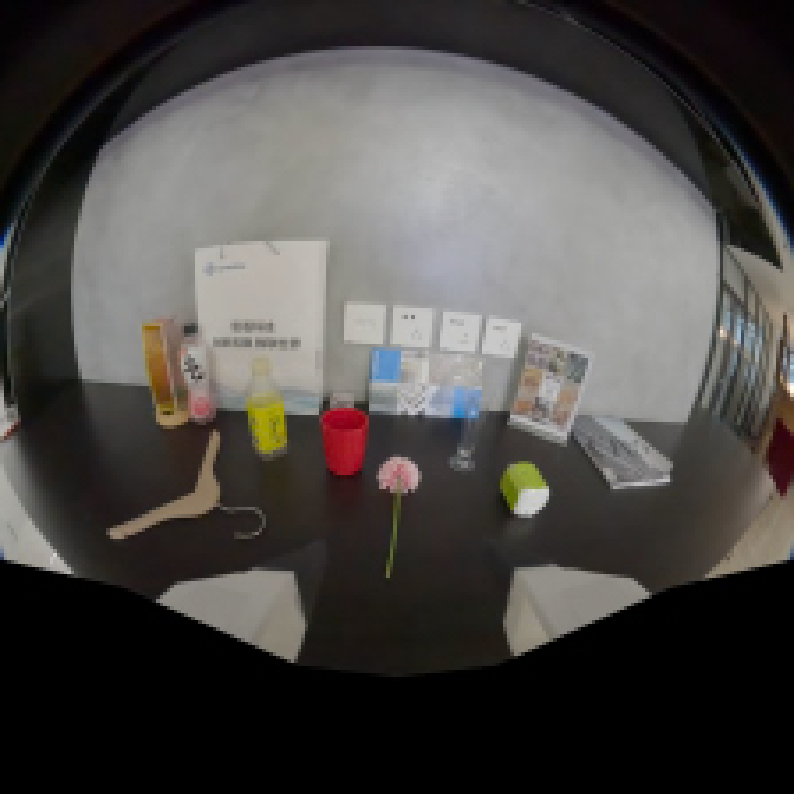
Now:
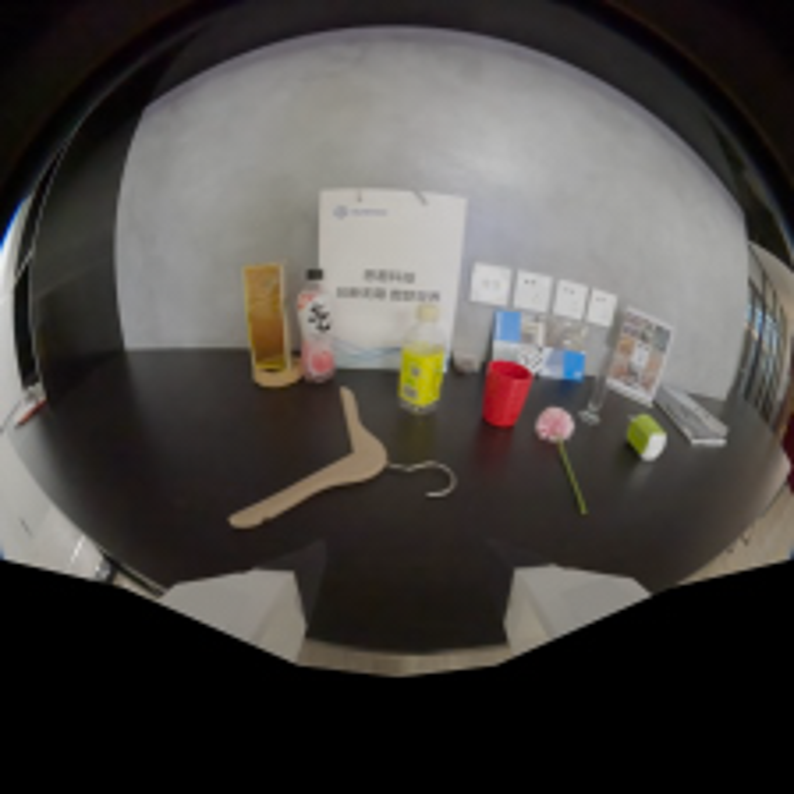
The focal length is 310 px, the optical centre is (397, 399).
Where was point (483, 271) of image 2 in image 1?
[355, 310]
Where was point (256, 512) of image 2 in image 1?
[123, 529]
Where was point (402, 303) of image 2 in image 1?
[266, 350]
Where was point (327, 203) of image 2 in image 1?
[199, 261]
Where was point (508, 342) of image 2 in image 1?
[386, 381]
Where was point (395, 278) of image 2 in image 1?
[257, 327]
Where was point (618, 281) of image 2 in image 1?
[524, 306]
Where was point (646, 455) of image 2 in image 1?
[520, 511]
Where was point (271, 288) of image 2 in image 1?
[159, 342]
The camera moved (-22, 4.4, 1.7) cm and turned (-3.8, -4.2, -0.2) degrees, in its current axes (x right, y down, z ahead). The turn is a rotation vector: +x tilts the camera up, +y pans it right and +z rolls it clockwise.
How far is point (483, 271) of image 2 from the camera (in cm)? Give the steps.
Same point in image 1: (355, 310)
Lens distortion: too large to triangulate
Depth by eye ≈ 59.5 cm
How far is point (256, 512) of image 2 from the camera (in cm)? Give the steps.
Same point in image 1: (123, 529)
Lens distortion: too large to triangulate
Depth by eye ≈ 29.9 cm
